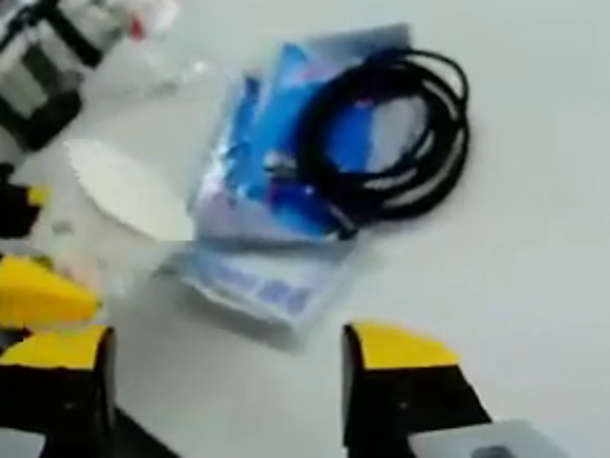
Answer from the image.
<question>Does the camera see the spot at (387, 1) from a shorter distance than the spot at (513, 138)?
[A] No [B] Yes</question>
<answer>A</answer>
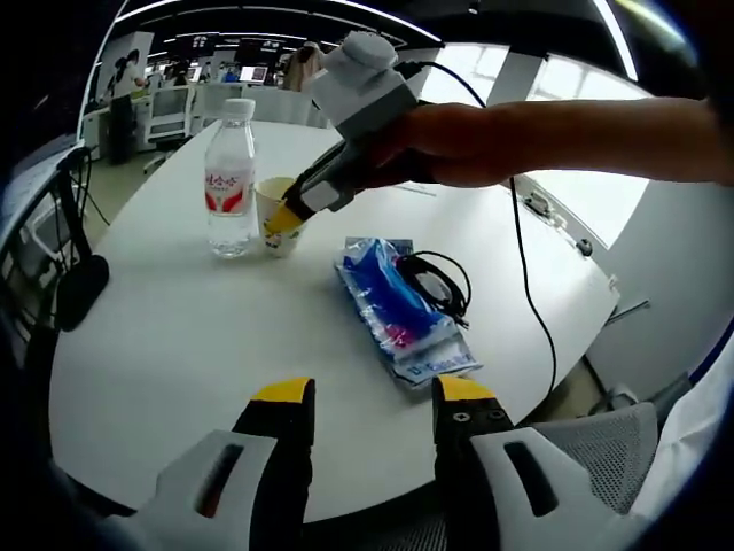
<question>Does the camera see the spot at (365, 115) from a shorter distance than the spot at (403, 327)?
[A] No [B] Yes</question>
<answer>B</answer>
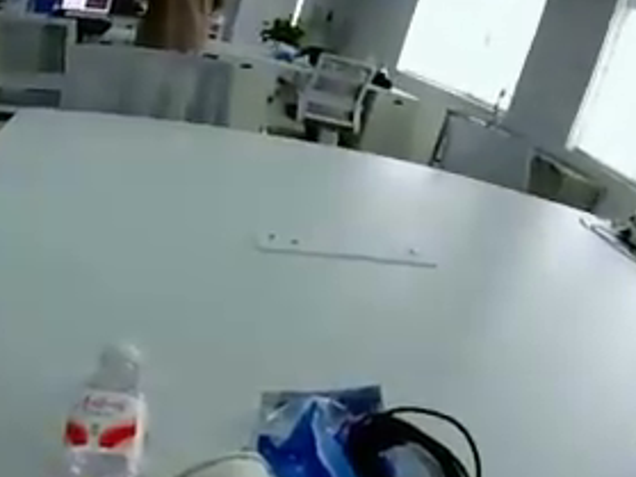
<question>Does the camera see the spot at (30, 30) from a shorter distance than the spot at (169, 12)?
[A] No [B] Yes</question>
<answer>B</answer>
